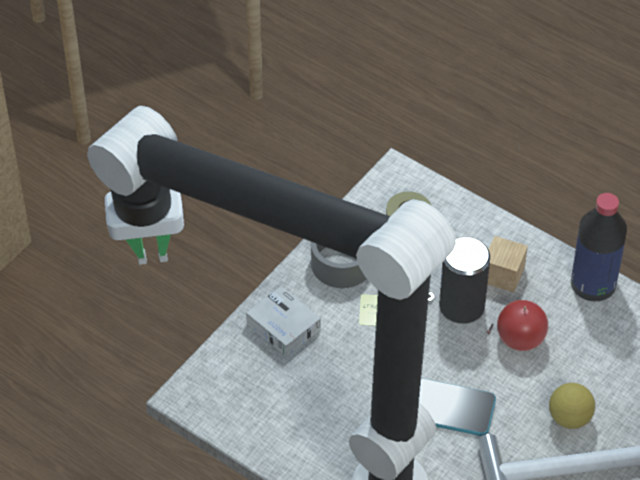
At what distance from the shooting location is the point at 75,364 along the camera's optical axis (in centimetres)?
376.4

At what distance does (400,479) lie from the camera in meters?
2.541

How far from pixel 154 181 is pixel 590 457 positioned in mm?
709

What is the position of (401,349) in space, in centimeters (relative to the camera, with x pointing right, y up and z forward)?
(9.6, -12.8, 231.0)

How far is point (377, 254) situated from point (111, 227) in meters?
0.483

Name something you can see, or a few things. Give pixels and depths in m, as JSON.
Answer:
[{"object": "box", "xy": [283, 321], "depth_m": 2.773}, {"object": "can", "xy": [465, 281], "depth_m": 2.722}]

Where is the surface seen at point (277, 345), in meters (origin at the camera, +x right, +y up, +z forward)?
(-0.060, -0.148, 2.767)

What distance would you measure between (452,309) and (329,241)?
0.576 meters

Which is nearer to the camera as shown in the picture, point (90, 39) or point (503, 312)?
point (503, 312)

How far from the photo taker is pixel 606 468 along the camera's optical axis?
263.9 cm

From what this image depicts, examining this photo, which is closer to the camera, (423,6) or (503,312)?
(503,312)

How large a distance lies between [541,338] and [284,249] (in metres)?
1.263

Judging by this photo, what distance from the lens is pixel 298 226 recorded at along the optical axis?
89.06 inches

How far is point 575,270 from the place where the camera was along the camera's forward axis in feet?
9.212

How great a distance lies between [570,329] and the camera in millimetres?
2798

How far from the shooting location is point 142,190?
246.2 centimetres

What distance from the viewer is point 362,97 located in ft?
13.777

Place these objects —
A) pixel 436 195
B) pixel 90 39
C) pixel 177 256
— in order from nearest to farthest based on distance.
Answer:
pixel 436 195 → pixel 177 256 → pixel 90 39
